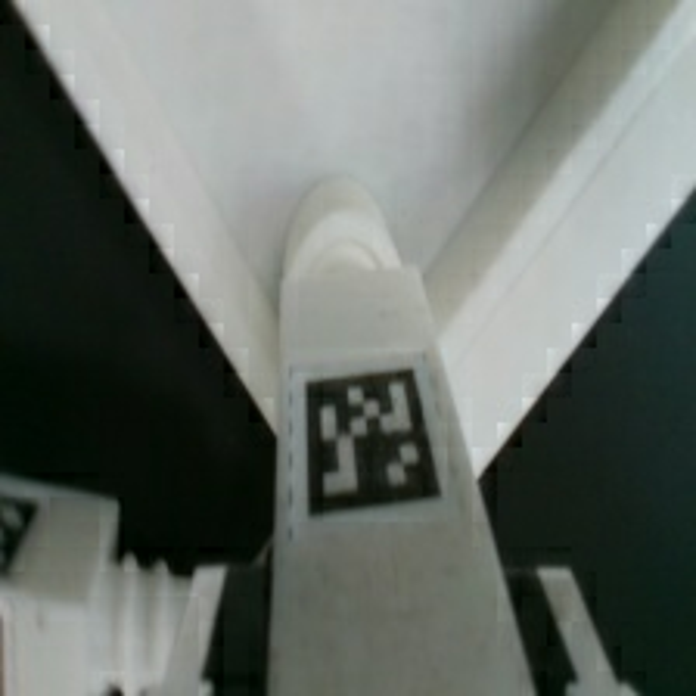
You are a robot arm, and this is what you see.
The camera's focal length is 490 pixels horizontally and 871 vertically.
Straight-line distance, the slab at <343, 94> to point <439, 247>: 0.04 metres.
The range from the camera to the slab at <343, 94> is 0.14 metres.
The depth of point <240, 144> is 0.14 metres.
The distance between the lens and point <439, 247> is 0.15 metres.
From the camera, point <480, 181> is more distant than point <604, 256> by 0.02 metres.
Looking through the camera, point <206, 480> is about 0.16 metres away.
From the viewpoint of this photo, point <427, 94> is 0.14 metres away.
Point <23, 296> lies at roughly 0.14 metres from the camera.
